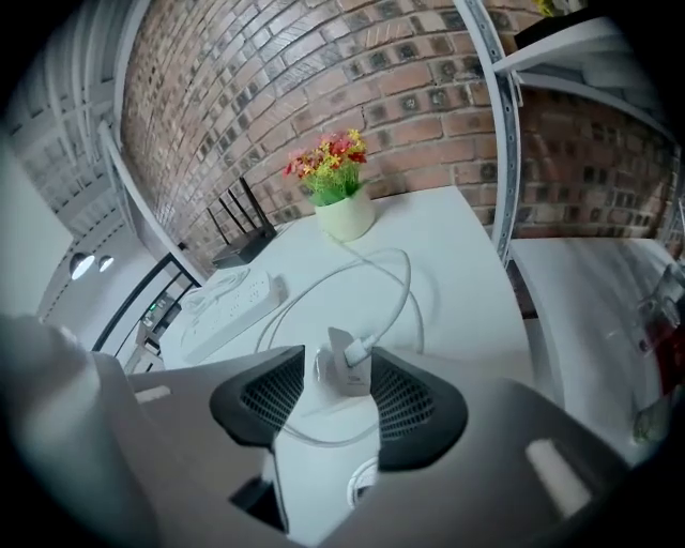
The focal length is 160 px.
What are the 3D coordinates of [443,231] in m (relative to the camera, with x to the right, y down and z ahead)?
(0.156, -0.058, 0.219)

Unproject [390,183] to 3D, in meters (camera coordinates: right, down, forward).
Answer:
(0.125, -0.221, 0.376)

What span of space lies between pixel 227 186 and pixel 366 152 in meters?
0.598

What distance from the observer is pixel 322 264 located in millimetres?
276

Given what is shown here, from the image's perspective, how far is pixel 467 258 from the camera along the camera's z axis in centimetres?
16.7

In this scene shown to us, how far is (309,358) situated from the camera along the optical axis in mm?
156

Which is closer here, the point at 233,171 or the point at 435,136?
the point at 435,136

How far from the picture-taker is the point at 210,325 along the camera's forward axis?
227mm

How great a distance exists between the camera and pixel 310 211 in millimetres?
527

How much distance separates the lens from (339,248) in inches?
11.60

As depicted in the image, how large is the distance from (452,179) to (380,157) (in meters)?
0.181

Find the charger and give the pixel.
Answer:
(346,362)

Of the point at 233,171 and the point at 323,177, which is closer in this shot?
the point at 323,177

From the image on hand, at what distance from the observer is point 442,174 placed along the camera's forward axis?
0.314 metres

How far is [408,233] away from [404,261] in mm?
68

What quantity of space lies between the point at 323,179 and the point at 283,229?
0.361m

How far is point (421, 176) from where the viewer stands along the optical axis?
336 millimetres

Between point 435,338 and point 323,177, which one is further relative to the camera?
point 323,177
